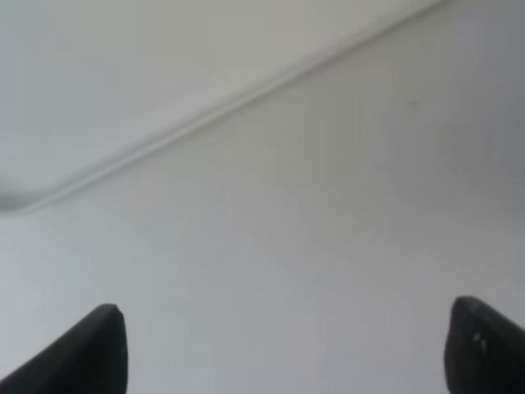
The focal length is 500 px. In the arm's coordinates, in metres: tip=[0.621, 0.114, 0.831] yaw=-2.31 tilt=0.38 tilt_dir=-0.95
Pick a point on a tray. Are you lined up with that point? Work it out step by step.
Tray: at (107, 80)
Where the gripper would land: (255, 259)
Offset right in the picture ≈ -0.062 m
Offset up in the picture ≈ 0.079 m
Picture right, in the arm's axes = (cos(yaw), sin(yaw)) = (cos(-2.31), sin(-2.31)) = (-0.674, -0.739)
Picture up, in the arm's axes = (-sin(yaw), cos(yaw)) = (0.739, -0.674)
Move = offset right × picture right + offset up × picture up = -0.062 × (-0.674, -0.739) + 0.079 × (0.739, -0.674) = (0.100, -0.007) m
Target = tip + move = (0.621, 0.114) + (0.100, -0.007) = (0.721, 0.107) m
Distance to move = √(0.100² + (-0.007)²) = 0.100 m
Lined up (within 0.02 m)? 0.100 ≥ 0.02, so no
